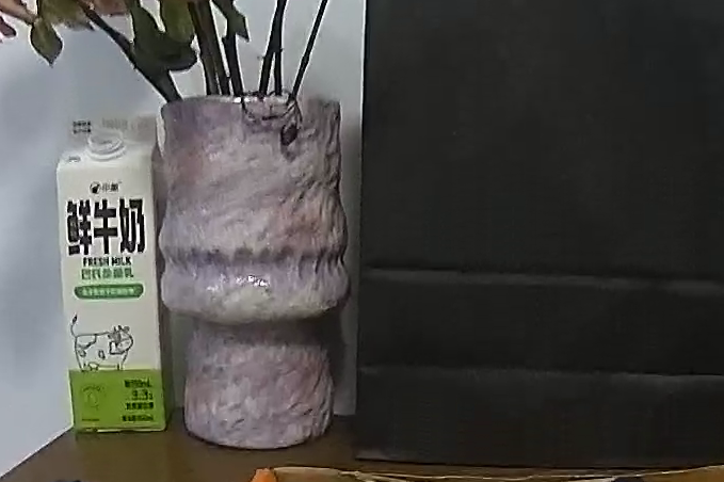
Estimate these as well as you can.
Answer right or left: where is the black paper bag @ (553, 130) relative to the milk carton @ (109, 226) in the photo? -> Right.
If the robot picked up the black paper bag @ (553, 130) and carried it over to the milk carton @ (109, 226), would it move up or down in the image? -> Down.
